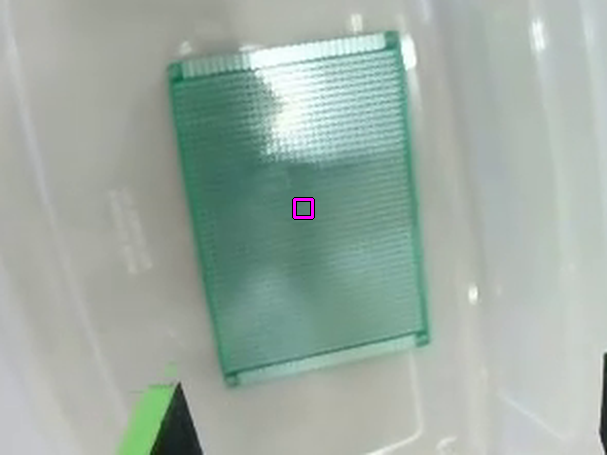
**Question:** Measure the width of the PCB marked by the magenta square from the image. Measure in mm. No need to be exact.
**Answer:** 82

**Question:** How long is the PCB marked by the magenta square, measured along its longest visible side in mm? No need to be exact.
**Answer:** 120

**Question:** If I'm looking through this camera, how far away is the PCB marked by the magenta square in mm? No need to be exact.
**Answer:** 266

